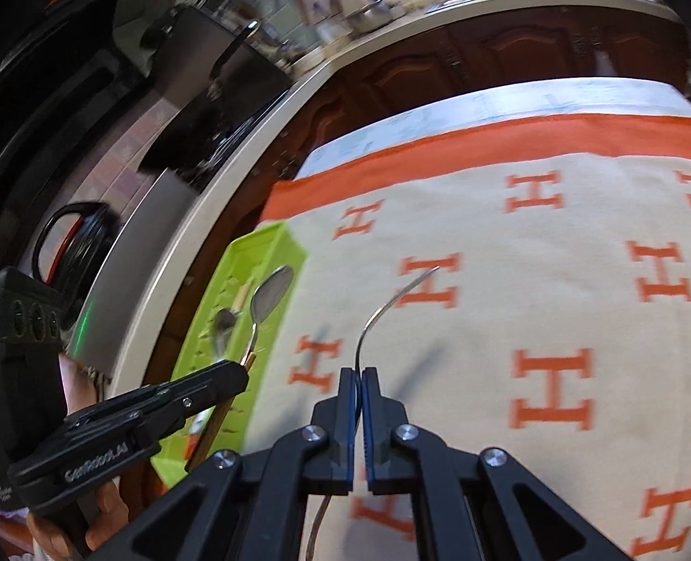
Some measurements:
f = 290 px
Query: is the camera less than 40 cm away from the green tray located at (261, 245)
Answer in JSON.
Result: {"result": true}
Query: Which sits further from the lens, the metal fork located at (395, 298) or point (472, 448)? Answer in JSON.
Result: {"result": "metal fork located at (395, 298)"}
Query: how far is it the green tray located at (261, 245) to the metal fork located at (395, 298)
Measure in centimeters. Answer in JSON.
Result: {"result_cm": 20.3}
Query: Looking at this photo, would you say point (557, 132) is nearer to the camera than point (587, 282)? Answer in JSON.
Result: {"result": false}
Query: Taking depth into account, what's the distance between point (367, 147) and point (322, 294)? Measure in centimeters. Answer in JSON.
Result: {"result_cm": 25.1}
